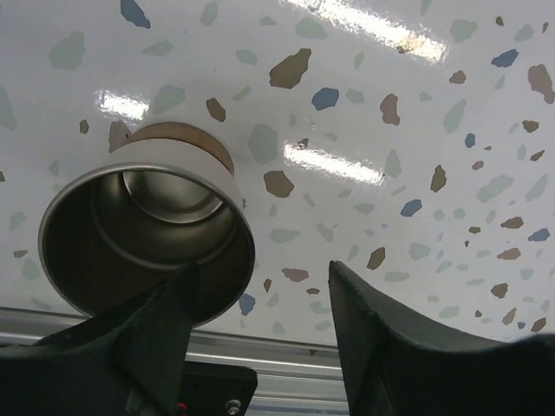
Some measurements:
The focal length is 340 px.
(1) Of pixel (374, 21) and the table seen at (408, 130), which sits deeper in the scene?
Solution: The table seen at (408, 130) is the more distant one.
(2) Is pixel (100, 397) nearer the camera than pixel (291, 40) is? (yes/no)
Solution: yes
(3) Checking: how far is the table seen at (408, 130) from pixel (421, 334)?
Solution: It comes to 6.4 inches.
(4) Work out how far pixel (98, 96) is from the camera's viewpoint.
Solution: I'd say 6.8 inches.
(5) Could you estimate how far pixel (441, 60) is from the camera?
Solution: It's 7.5 inches away.
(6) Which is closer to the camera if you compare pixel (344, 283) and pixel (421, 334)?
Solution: Going with pixel (421, 334).
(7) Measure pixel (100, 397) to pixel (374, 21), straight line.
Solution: My estimate is 7.6 inches.
